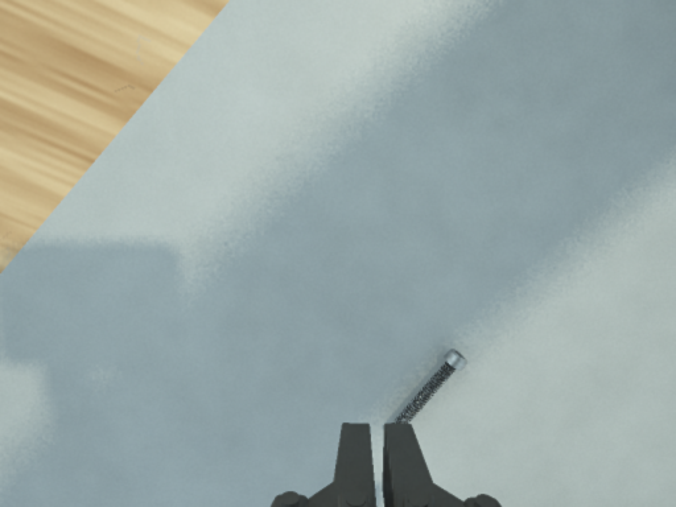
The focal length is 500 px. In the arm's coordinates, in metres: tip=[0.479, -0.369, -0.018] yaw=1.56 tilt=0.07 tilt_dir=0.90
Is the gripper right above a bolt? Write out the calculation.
Bolt: at (432, 386)
Spot straight below the gripper: (365, 400)
Offset right in the image ≈ 0.023 m
Offset up in the image ≈ 0.008 m
Image right, in the arm's axes = (cos(yaw), sin(yaw)) = (cos(1.56), sin(1.56)) = (0.011, 1.000)
Image up, in the arm's axes = (-sin(yaw), cos(yaw)) = (-1.000, 0.011)
Move = offset right * image right + offset up * image up = 0.023 * (0.011, 1.000) + 0.008 * (-1.000, 0.011) = (-0.008, 0.023) m
New position = tip + move = (0.479, -0.369) + (-0.008, 0.023) = (0.471, -0.346) m
Length of the move = sqrt((-0.008)^2 + 0.023^2) = 0.024 m
Lined up (within 0.02 m)? 0.024 >= 0.02, so no
